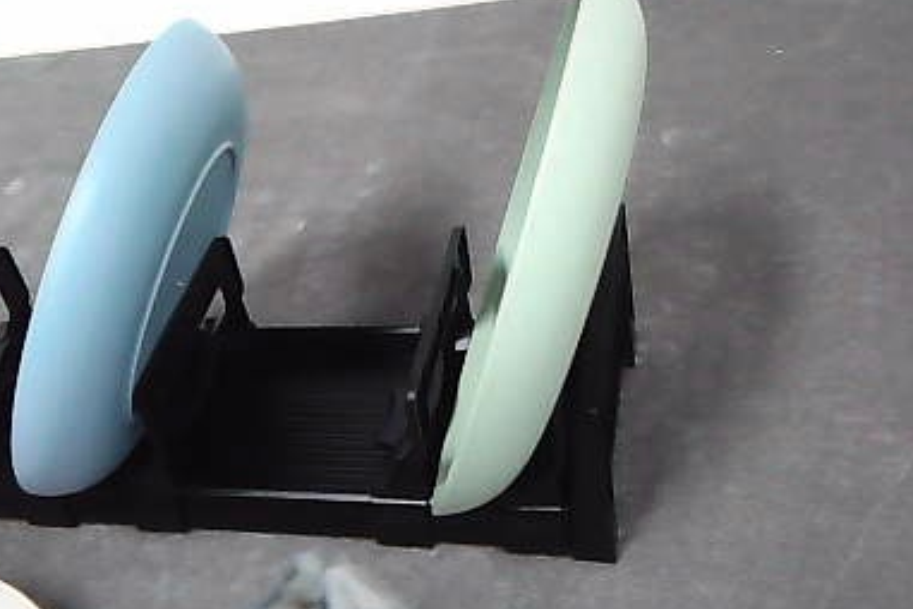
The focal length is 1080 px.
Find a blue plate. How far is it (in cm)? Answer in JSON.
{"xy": [154, 190], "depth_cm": 35.7}
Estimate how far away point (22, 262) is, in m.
0.66
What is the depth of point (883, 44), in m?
0.60
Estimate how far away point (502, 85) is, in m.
0.68
